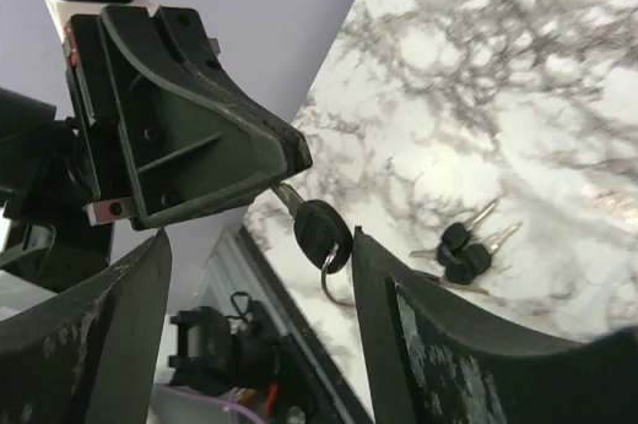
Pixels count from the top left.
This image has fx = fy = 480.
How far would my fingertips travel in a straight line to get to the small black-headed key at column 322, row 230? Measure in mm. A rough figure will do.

21 mm.

